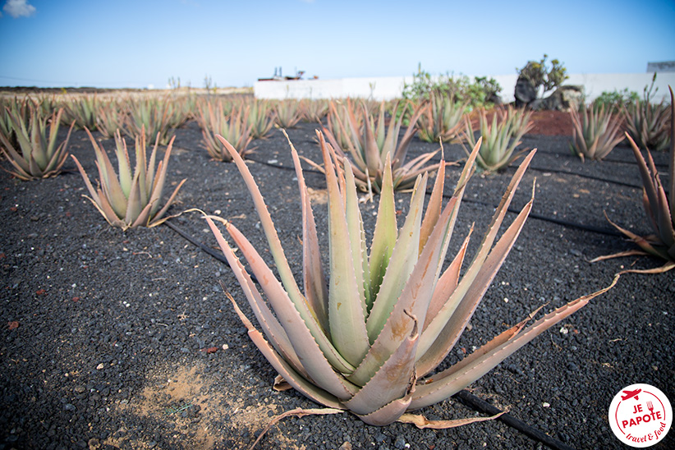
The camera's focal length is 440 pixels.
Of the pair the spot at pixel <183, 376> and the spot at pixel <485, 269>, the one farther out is the spot at pixel <183, 376>.
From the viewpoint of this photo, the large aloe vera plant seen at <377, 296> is 77.9 cm away.
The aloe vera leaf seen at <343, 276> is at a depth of 73.9 cm.
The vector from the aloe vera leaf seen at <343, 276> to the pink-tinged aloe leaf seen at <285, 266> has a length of 10.8 cm.
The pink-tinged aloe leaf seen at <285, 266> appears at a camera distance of 77.3 cm.
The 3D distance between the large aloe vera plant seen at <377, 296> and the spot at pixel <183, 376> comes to 52.0 cm.
